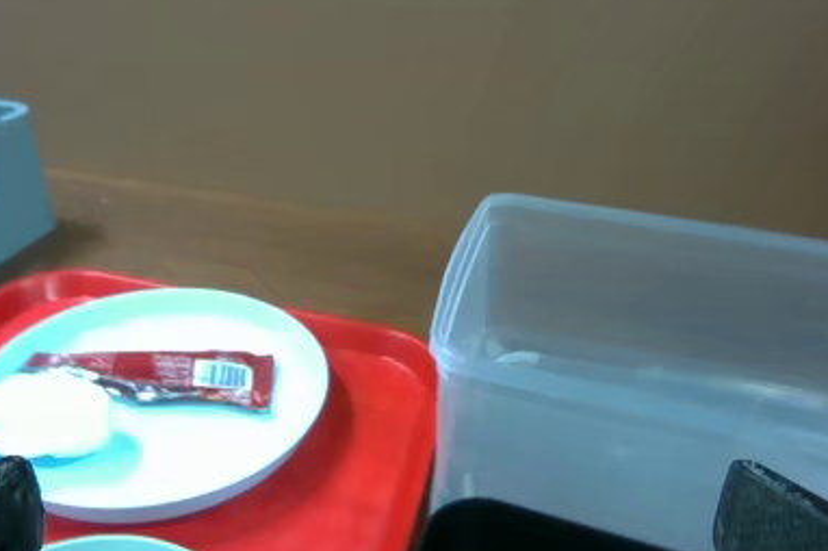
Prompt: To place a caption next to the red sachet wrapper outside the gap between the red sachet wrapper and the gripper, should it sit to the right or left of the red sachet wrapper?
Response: Left

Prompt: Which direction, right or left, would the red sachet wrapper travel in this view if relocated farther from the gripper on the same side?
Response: Left

